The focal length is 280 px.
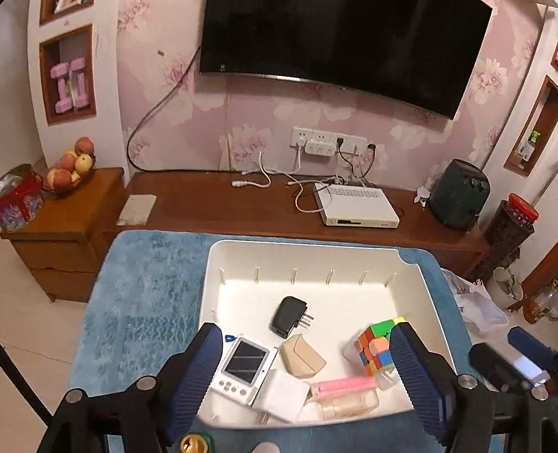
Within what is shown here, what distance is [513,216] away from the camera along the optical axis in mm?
988

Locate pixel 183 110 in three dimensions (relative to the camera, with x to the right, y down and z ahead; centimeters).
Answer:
(-38.7, -46.7, 98.7)

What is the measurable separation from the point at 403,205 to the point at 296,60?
797mm

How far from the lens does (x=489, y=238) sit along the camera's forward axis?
115.3 centimetres

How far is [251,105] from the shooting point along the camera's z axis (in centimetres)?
100.6

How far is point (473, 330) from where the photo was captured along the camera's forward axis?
1104mm

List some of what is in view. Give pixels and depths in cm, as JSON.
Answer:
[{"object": "white charger", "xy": [283, 395], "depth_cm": 27.9}, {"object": "mat", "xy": [142, 296], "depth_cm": 38.0}, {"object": "colour cube", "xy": [375, 343], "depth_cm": 28.1}, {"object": "beige case", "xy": [301, 355], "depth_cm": 32.3}, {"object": "wooden TV bench", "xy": [222, 207], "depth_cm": 101.2}, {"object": "white bin", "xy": [231, 252], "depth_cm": 38.4}]

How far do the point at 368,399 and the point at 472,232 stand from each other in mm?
1240

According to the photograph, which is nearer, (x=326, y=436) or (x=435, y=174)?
(x=326, y=436)

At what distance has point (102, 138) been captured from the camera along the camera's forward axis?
0.90 meters

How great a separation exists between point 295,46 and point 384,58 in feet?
1.07

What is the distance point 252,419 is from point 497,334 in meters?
1.55

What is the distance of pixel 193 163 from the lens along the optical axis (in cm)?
116.0

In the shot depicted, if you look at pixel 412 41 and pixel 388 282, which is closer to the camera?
pixel 388 282

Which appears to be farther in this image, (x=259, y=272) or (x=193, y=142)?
(x=193, y=142)

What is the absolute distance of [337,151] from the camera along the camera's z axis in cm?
115.1

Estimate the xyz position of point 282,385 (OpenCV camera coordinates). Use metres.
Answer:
(0.001, 0.188, 0.287)

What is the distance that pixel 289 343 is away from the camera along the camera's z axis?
0.33 metres
